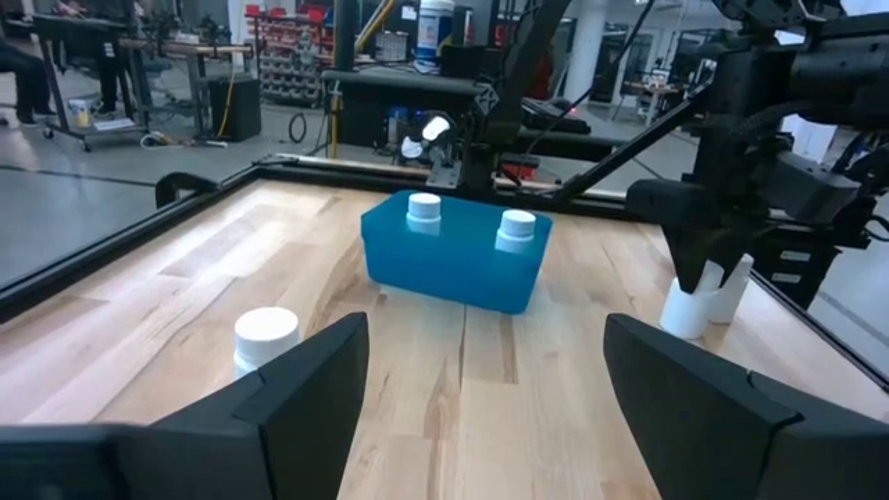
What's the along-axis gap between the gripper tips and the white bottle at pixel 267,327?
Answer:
156 mm
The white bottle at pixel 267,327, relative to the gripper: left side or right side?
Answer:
Left
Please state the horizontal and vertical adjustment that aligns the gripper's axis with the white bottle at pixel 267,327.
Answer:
126 mm left / 85 mm down
